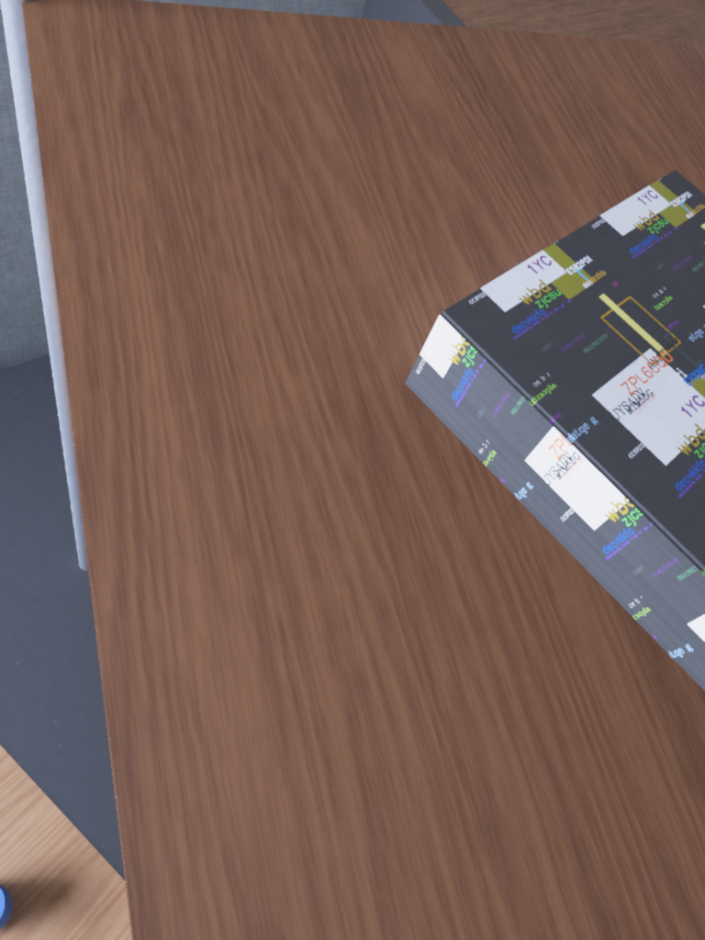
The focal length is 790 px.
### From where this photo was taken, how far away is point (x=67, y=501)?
73 cm.

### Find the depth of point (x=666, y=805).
19 cm.

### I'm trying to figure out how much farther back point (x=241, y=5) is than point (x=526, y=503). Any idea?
39 cm.

